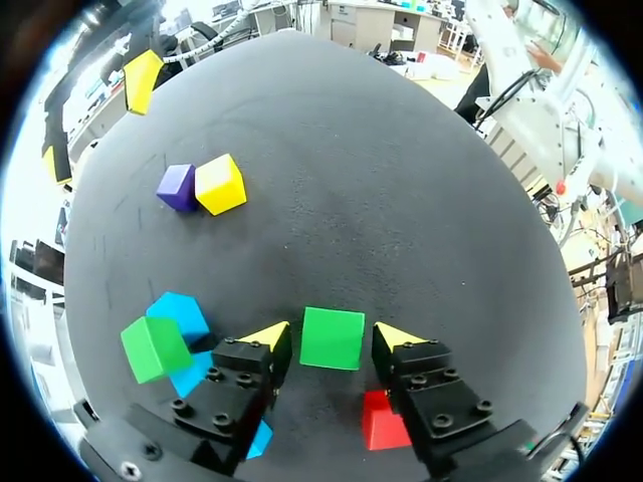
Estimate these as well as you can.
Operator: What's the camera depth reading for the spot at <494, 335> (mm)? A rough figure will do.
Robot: 119 millimeters.
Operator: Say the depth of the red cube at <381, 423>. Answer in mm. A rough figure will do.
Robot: 81 millimeters.
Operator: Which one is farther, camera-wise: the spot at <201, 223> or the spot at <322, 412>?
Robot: The spot at <201, 223>.
